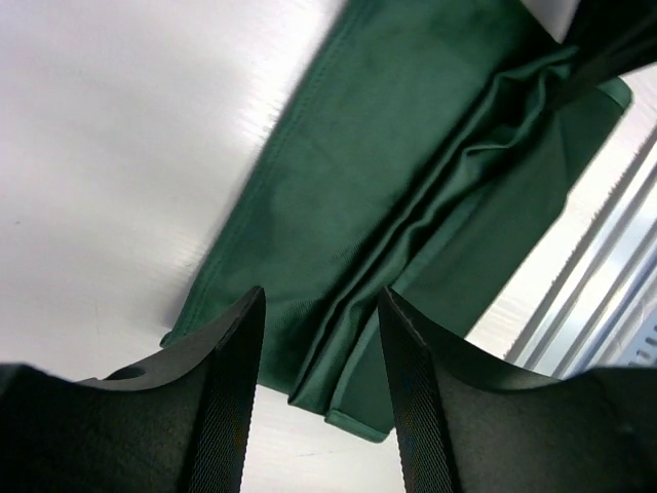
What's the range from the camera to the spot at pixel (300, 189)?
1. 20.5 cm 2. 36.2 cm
1
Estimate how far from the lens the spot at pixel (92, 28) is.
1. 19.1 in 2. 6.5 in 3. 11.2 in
2
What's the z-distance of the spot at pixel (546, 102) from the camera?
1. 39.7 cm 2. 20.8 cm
2
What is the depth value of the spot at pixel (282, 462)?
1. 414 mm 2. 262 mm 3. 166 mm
2
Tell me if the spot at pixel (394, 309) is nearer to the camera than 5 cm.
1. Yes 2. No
2
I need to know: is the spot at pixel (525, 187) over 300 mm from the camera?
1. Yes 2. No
2
